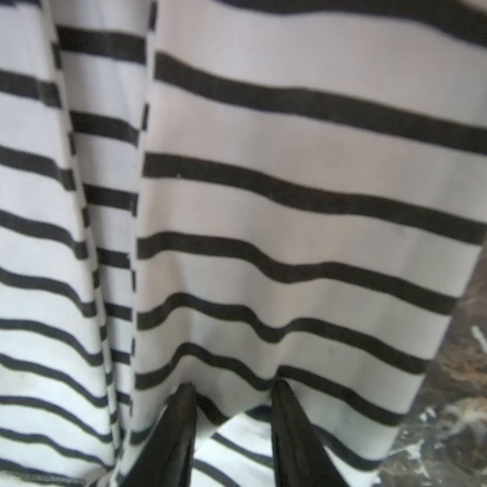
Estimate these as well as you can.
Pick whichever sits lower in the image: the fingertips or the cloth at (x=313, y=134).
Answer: the fingertips
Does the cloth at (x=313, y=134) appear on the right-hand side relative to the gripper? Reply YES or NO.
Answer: YES
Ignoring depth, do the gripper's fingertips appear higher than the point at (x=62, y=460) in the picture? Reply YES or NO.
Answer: YES
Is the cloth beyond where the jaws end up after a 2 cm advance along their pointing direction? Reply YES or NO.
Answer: NO
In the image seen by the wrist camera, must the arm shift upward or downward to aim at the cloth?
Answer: up
